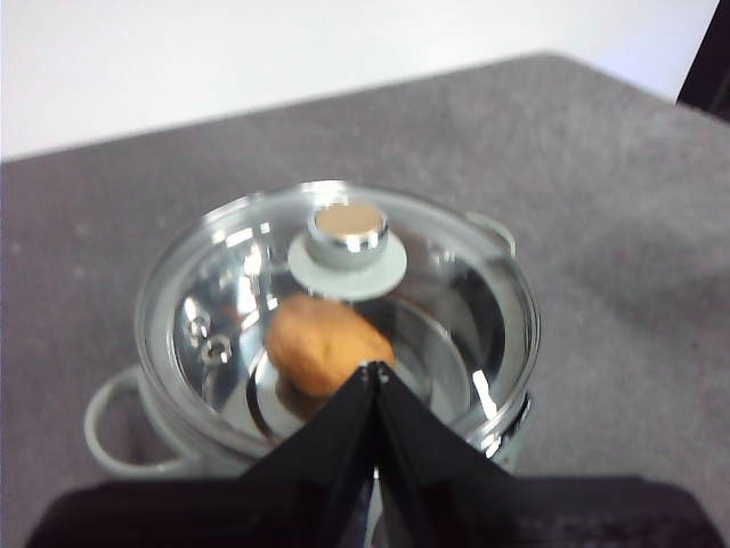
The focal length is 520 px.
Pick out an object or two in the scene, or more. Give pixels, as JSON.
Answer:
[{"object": "lid", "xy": [343, 309]}]

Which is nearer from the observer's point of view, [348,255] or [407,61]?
[348,255]

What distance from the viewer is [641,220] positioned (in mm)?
639

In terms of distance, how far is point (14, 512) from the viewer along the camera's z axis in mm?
346

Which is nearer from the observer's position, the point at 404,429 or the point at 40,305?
the point at 404,429

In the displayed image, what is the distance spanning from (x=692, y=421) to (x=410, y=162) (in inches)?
17.77

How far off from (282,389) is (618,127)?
721 millimetres

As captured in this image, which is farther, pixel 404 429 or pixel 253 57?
pixel 253 57

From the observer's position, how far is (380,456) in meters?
0.111

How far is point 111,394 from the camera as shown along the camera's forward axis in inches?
11.07

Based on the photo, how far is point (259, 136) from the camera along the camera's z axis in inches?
29.53

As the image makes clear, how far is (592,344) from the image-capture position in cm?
48.5

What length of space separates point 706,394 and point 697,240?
0.239 metres

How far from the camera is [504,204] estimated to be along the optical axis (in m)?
0.649

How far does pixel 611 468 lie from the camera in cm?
39.3

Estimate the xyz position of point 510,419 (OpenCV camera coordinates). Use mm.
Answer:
(71, 75, 271)

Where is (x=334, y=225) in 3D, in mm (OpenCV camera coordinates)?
(-21, -27, 285)

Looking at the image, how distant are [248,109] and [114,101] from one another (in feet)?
0.626
